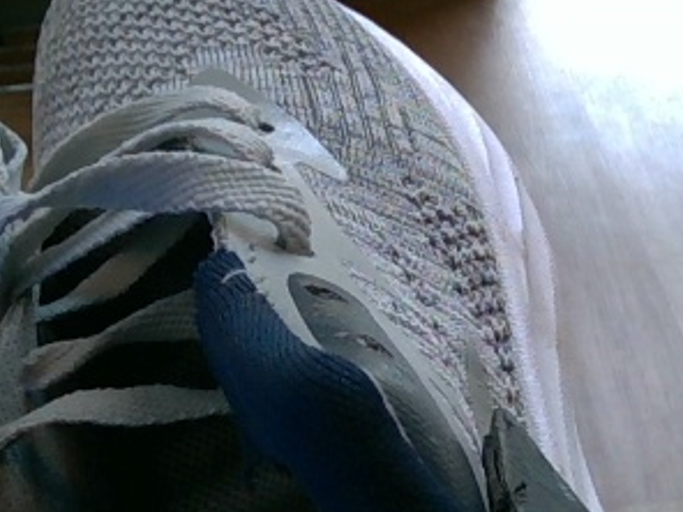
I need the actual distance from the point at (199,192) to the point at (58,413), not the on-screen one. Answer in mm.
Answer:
about 33 millimeters
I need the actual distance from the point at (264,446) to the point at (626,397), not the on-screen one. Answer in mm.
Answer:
about 684 millimeters
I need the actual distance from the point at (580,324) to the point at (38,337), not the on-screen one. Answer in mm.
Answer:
about 699 millimeters
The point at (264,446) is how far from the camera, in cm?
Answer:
about 7.5 centimeters
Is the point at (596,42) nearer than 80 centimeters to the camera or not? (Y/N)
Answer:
N
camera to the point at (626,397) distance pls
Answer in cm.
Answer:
about 71.3 centimeters
